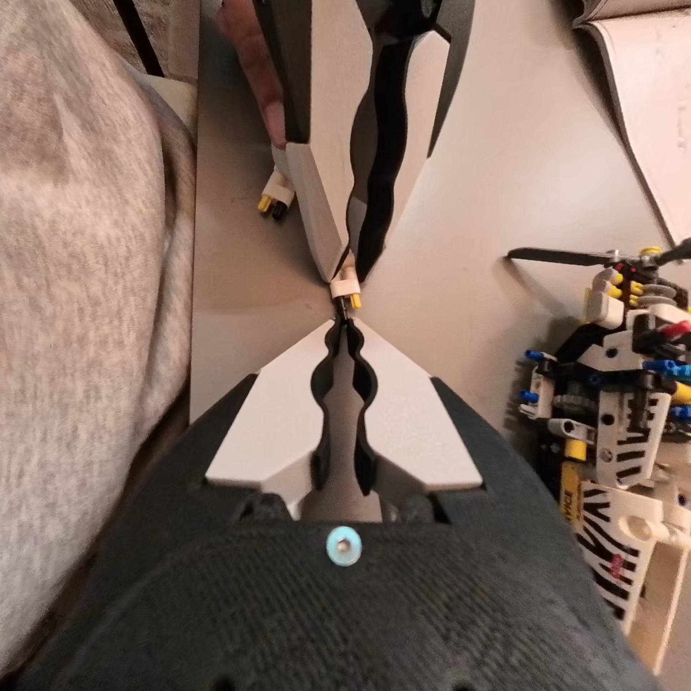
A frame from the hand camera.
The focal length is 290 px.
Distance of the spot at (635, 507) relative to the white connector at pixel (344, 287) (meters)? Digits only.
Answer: 0.154
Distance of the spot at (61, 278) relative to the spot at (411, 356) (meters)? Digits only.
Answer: 0.153
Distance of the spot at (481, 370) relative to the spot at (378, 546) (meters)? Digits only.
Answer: 0.142
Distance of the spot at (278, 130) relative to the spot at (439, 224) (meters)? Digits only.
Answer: 0.102
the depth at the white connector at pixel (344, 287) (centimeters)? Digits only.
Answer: 15.2
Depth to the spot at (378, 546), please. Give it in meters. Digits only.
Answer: 0.050
